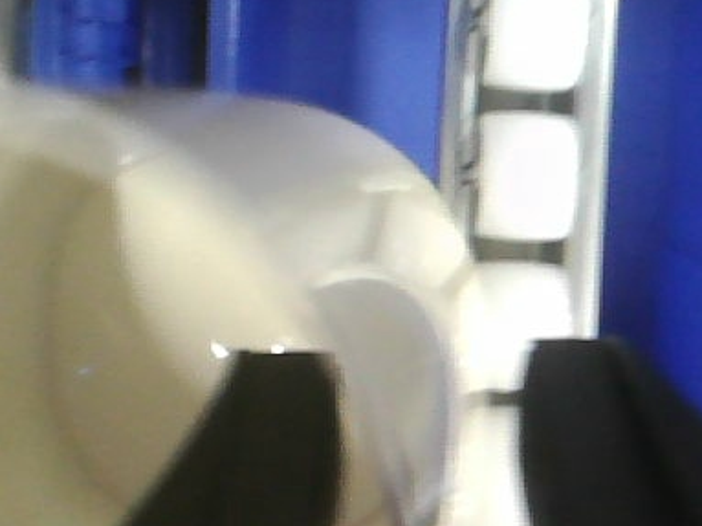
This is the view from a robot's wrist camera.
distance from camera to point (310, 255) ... 11.3 cm.
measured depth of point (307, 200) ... 11.8 cm.
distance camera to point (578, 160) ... 23.0 cm.
